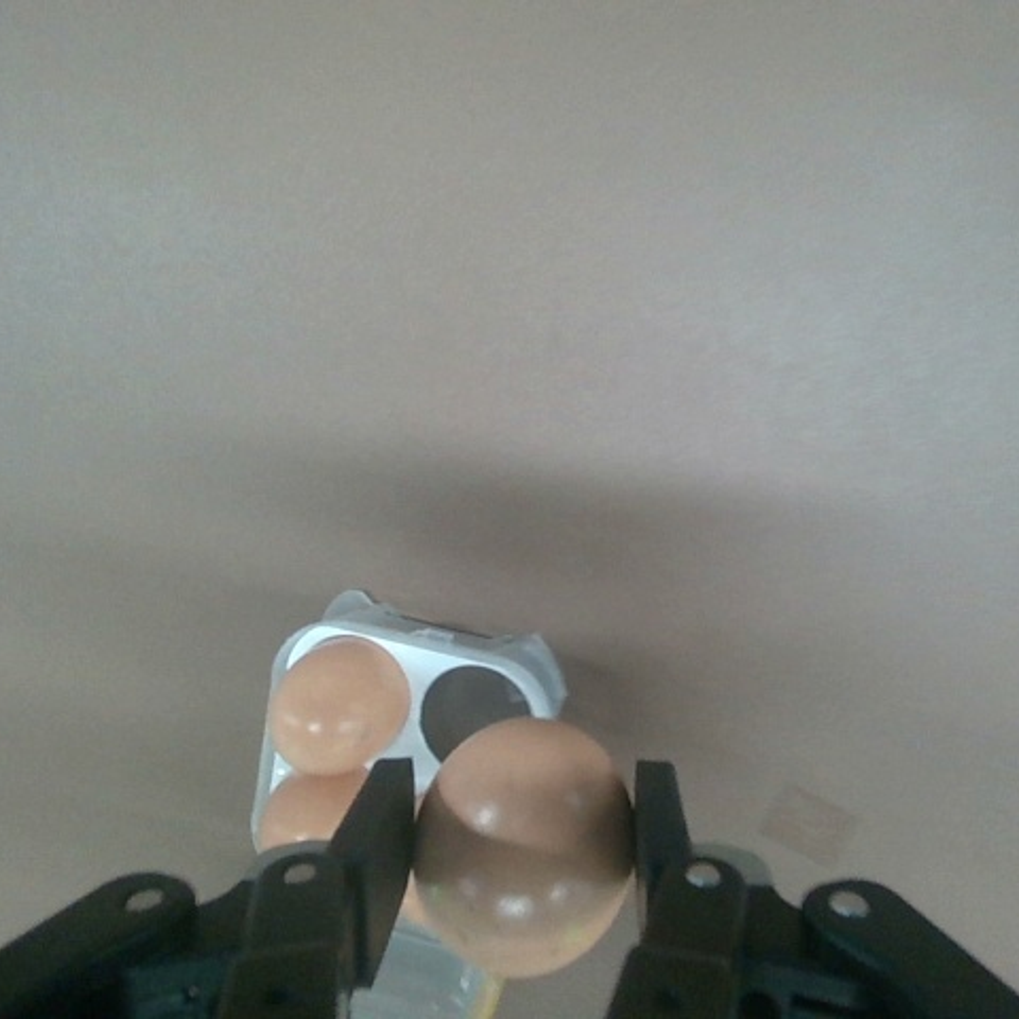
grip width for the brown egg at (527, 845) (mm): 41
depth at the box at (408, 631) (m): 0.294
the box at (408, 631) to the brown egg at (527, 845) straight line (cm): 16.1
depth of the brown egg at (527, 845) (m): 0.143
